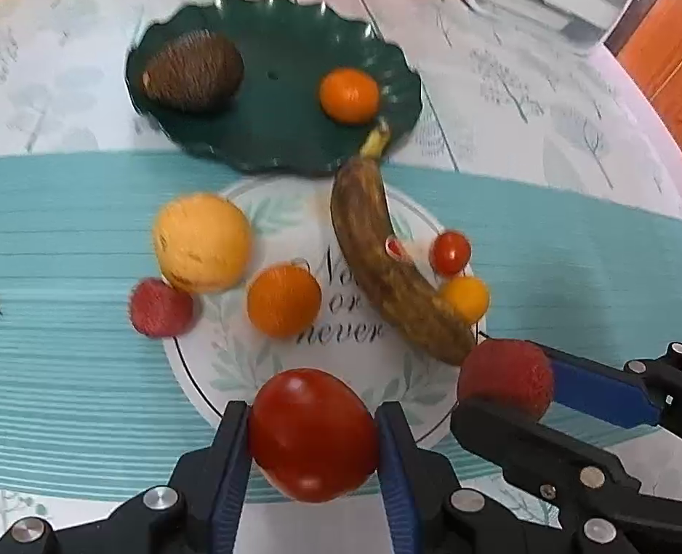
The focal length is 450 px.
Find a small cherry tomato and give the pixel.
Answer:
[450,251]

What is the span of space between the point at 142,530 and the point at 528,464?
0.311 ft

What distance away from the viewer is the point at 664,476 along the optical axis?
274 millimetres

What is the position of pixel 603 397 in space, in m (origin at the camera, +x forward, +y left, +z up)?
(0.128, -0.089, -0.039)

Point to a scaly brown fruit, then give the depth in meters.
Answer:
(193, 72), 0.264 meters

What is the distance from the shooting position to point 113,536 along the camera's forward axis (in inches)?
2.33

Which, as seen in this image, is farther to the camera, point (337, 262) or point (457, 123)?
point (457, 123)

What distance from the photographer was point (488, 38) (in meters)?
0.502

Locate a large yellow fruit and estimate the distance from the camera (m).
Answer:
[201,243], 0.211 m

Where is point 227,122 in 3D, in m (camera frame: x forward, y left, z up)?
(0.308, 0.081, 0.114)

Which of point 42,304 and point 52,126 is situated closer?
point 42,304

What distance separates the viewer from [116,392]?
0.683ft

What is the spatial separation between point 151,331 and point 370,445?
14.5 centimetres

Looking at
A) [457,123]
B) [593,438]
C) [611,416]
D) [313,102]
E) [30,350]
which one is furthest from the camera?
[457,123]

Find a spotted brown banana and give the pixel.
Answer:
(392, 269)

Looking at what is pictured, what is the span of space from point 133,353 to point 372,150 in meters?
0.189

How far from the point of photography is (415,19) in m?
0.473

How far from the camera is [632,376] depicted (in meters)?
0.124

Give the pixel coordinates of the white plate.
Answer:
(265,214)

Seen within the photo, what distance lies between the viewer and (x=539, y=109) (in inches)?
17.39

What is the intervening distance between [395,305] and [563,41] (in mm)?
592

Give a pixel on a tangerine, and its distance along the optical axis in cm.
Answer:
(347, 95), 31.0 cm

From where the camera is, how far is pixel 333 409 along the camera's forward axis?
0.344ft
